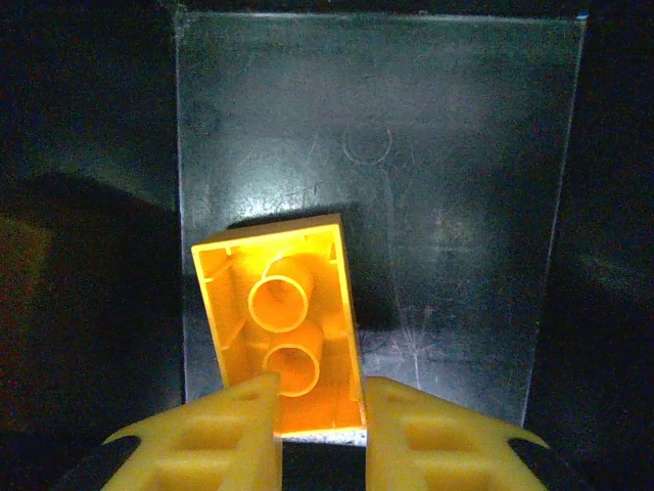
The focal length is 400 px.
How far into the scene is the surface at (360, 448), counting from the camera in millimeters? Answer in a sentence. In this image, the depth of the surface at (360, 448) is roughly 118 mm.
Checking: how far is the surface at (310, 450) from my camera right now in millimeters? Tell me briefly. The camera depth at the surface at (310, 450) is 120 mm.
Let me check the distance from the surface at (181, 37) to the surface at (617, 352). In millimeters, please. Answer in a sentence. The Euclidean distance from the surface at (181, 37) to the surface at (617, 352) measures 120 mm.
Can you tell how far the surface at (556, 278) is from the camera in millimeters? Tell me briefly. The depth of the surface at (556, 278) is 100 mm.
